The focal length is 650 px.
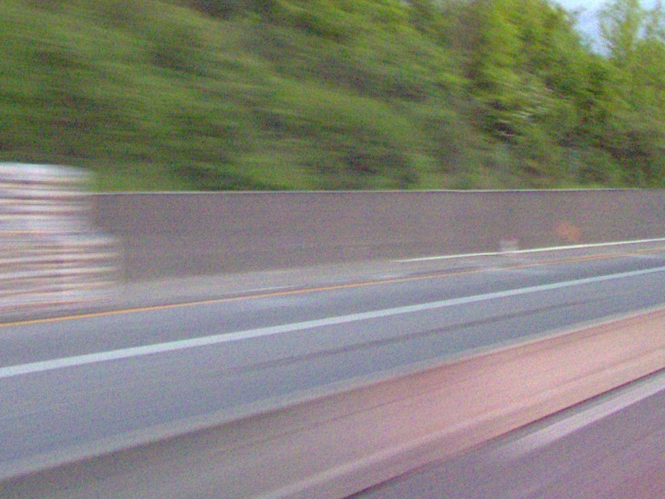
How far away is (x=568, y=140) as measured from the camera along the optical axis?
26969 mm

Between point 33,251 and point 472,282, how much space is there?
7.46 m

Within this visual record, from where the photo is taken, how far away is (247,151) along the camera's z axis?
14259 millimetres

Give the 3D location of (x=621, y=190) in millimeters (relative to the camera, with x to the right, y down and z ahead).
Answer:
(10034, -1996, 23251)

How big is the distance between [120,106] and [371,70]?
8824mm

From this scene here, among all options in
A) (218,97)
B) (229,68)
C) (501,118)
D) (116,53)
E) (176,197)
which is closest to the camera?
(176,197)

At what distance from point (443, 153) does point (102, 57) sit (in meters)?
11.7

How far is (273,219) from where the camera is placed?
485 inches

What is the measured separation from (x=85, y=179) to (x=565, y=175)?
1914 cm

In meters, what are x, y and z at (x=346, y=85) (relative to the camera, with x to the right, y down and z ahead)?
(0.39, -4.29, 17.46)

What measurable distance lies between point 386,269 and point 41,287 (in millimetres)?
6967

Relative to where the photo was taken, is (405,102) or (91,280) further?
(405,102)

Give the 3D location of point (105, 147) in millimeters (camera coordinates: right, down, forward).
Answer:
(-4212, -1815, 11720)

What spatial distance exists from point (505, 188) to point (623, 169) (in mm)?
11457

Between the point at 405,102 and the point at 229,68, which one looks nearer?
the point at 229,68

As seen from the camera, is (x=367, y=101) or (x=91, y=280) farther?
(x=367, y=101)

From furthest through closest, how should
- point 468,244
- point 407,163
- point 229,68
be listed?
point 407,163 > point 468,244 > point 229,68

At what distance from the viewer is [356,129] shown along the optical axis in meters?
16.3

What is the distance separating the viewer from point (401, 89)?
2217cm

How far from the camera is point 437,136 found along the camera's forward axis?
19.0 m

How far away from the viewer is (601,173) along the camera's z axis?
86.0 feet

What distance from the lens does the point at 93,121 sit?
11.7 m

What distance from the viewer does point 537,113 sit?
85.9 feet
